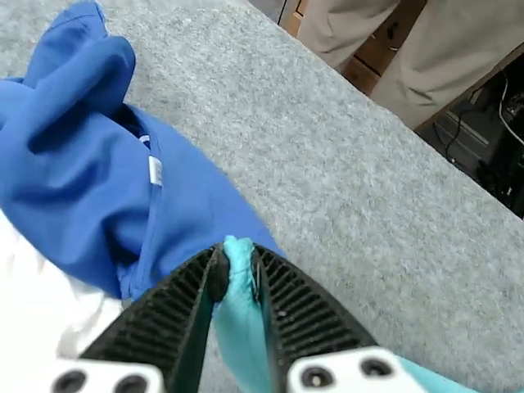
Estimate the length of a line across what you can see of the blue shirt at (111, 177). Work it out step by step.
Real size ≈ 9.6 cm
Edges: (28, 240), (174, 131)
Apparent size = √((174 - 28)² + (240 - 131)²) = 182 px
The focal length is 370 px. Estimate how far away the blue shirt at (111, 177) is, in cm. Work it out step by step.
Distance = focal length × real size / apparent size = 370 × 9.6 / 182 = 19.5 cm
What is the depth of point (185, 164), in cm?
21.5
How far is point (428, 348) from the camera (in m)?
0.251
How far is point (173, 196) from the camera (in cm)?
20.2
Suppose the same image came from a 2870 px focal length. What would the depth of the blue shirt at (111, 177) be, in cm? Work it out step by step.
Distance = focal length × real size / apparent size = 2870 × 9.6 / 182 = 151.4 cm
